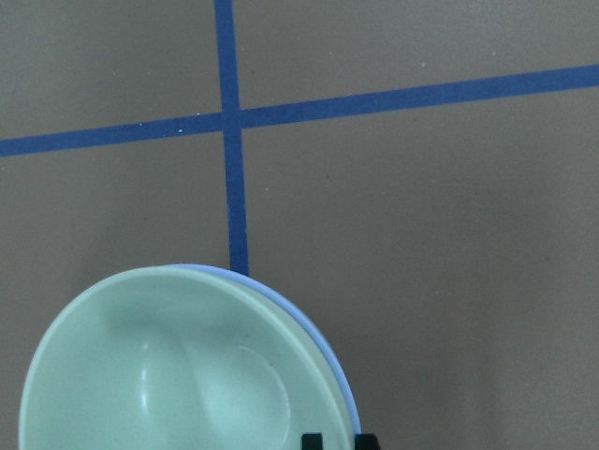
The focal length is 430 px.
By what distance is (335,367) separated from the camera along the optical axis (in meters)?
0.203

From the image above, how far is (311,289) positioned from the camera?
219mm

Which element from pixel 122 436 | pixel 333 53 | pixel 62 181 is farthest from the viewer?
pixel 62 181

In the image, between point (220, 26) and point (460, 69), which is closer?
point (460, 69)

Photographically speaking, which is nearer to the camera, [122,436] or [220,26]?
[122,436]

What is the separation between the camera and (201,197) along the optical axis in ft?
0.760

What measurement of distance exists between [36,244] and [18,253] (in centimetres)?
1.4

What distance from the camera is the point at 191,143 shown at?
23.4 cm

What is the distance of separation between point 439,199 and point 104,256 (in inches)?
7.17

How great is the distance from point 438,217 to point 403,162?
0.031 meters

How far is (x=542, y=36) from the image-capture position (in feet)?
0.664

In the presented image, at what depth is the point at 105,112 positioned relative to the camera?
0.244 meters

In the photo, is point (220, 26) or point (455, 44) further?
point (220, 26)

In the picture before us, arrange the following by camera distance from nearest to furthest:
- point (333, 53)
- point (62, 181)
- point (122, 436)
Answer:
1. point (122, 436)
2. point (333, 53)
3. point (62, 181)

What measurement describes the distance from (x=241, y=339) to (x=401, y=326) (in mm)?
77

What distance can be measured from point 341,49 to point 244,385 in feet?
0.565

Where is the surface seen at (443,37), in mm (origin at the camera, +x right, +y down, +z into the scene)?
(70, -91, 211)

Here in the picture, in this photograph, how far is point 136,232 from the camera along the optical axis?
238 millimetres

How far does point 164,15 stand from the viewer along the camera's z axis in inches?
9.43

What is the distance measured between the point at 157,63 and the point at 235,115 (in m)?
0.055

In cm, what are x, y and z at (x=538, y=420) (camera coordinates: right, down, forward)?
(10.9, 9.0, 19.7)

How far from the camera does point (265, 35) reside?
228 mm

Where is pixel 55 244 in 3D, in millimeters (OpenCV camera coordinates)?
(-140, 12, 247)
